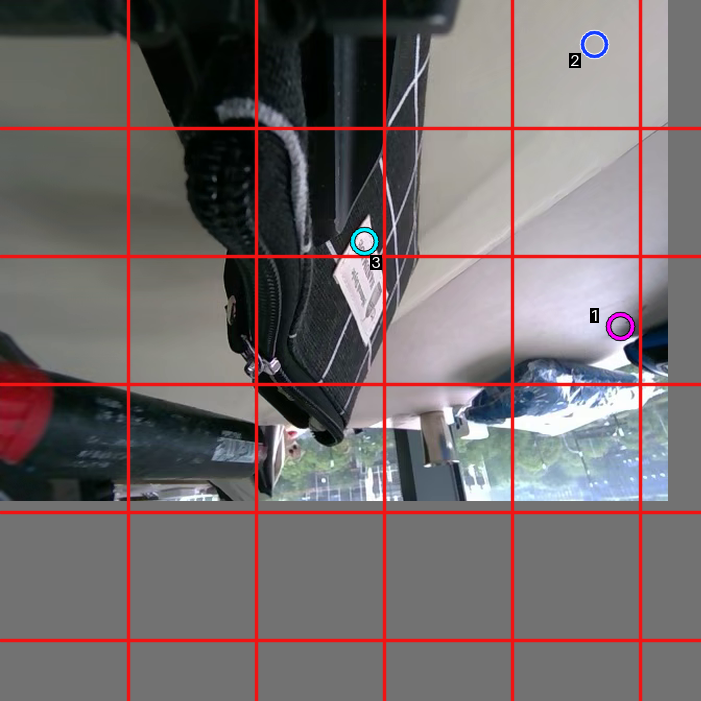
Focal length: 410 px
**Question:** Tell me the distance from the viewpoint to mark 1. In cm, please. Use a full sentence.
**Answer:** Relative to the camera, mark 1 sits at a depth of 36.9 centimeters.

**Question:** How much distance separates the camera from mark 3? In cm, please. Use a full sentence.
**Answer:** The camera sees mark 3 at a depth of 12.9 centimeters.

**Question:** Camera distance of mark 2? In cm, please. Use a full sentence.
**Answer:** The range from the camera to mark 2 is 14.0 centimeters.

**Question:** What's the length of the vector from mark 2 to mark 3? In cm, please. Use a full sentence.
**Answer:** Taking depth into account, mark 2 and mark 3 are 10.6 centimeters apart.

